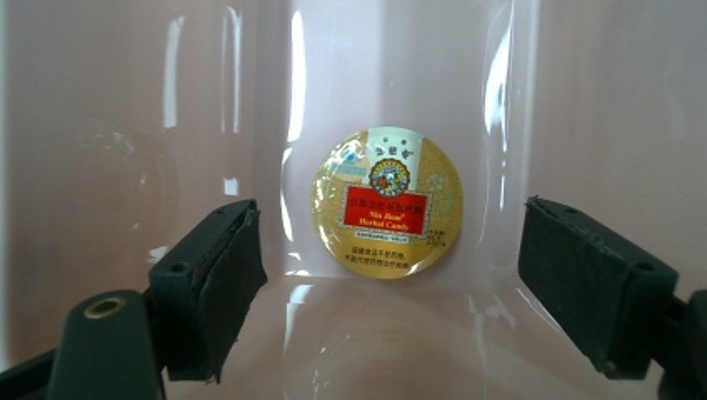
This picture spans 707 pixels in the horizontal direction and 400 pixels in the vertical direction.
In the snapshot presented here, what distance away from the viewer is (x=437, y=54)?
18.5 cm

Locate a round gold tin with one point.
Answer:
[386, 202]

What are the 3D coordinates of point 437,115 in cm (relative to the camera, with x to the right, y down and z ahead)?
(4.3, -4.4, 18.7)

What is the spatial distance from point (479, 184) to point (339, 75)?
9.2 centimetres

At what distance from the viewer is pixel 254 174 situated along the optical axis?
0.636ft

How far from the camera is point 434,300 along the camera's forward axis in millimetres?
196

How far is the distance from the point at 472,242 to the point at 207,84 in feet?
0.537

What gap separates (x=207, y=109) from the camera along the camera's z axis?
19.2cm

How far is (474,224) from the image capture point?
0.191 metres

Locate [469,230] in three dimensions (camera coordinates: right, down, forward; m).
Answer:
(0.061, 0.016, 0.191)

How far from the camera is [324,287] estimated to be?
198 mm

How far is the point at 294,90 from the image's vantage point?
0.190 metres

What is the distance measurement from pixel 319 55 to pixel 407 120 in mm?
57

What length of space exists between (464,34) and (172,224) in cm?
18.4

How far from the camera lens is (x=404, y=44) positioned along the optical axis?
185mm
